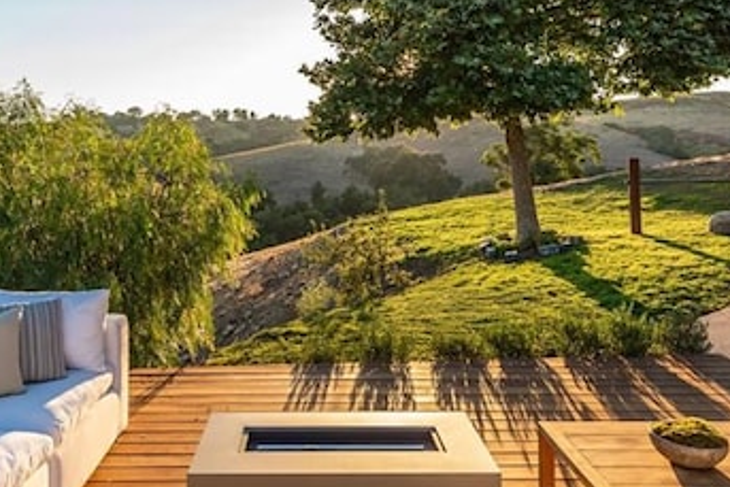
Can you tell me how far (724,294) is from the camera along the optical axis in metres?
6.96

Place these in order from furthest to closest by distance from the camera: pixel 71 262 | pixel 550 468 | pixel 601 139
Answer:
pixel 601 139 → pixel 71 262 → pixel 550 468

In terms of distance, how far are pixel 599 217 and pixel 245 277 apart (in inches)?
192

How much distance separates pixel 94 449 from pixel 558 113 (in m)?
6.27

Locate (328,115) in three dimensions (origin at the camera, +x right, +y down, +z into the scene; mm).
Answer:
(-397, -1365, 7858)

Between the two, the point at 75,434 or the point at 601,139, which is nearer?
the point at 75,434

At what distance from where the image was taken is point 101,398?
3387 millimetres

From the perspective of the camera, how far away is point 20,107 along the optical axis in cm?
436

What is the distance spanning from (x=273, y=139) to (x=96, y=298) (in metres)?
9.48

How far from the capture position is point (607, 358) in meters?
5.05

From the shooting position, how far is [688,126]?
16.4 m

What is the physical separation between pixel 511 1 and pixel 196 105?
3.73 m

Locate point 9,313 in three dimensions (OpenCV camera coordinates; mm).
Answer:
(-1589, 314, 3214)

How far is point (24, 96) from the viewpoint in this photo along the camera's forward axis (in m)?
4.37

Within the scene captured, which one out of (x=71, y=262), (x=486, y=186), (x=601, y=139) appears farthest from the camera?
(x=601, y=139)

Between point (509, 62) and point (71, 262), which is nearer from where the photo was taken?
point (71, 262)

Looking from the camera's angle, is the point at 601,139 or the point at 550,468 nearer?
the point at 550,468

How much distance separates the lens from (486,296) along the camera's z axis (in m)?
7.15

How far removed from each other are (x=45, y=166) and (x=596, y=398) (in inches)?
137

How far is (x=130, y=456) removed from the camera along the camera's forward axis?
3.44 meters

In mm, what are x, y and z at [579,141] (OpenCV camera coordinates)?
(2853, -1382, 10191)

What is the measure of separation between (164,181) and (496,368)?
2.45 m

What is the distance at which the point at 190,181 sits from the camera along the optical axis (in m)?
4.79
